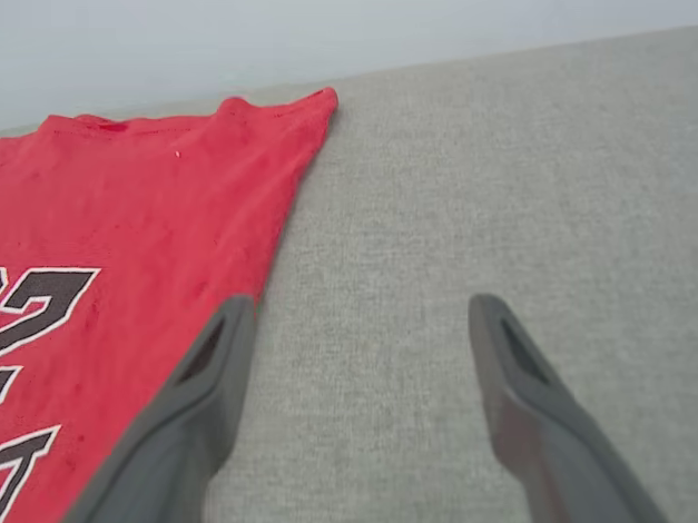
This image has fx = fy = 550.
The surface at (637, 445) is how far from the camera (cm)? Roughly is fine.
Estimated at 17 cm.
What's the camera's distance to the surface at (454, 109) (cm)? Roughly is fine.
The depth is 32 cm.
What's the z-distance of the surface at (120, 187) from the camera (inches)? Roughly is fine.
I'd estimate 13 in.
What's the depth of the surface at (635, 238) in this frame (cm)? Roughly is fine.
It's about 22 cm away.
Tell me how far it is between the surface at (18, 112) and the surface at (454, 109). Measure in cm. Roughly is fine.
Roughly 53 cm in a straight line.
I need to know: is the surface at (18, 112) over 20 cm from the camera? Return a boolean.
true
